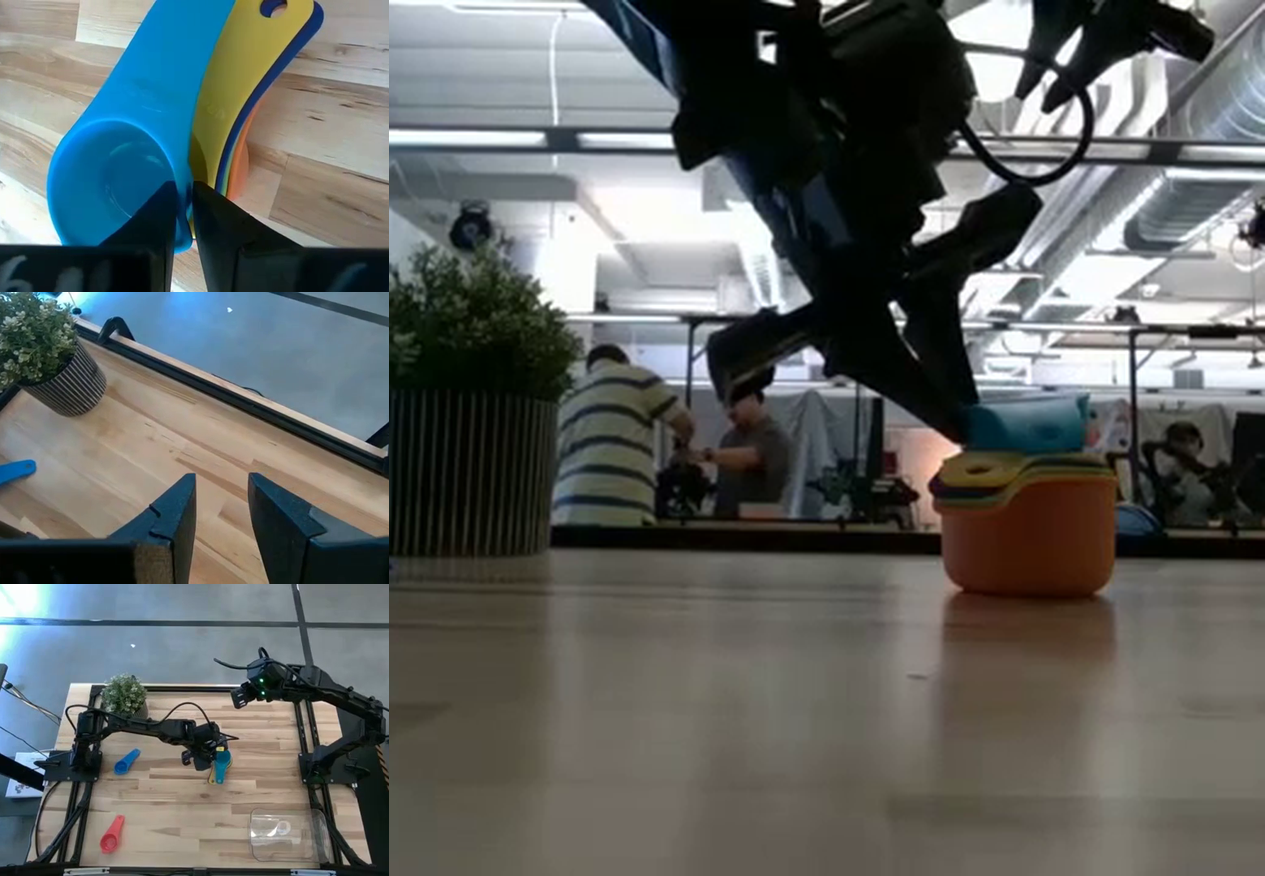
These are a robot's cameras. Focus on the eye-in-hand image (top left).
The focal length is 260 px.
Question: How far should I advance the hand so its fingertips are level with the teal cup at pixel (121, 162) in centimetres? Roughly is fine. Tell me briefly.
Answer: Around 2 cm forward.

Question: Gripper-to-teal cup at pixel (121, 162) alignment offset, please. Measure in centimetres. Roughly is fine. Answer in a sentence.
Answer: Jog 3 cm left and 1 cm up.

